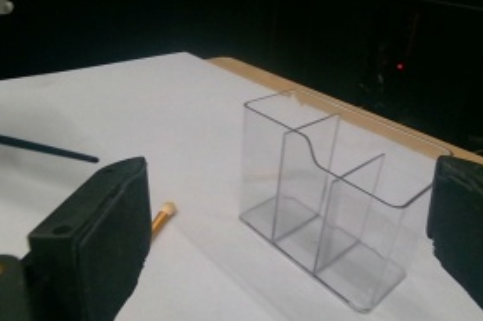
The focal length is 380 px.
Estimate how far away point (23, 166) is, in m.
0.36
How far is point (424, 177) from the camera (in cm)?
24.4
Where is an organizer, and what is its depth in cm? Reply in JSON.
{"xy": [360, 224], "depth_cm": 21.8}
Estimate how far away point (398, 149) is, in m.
0.25
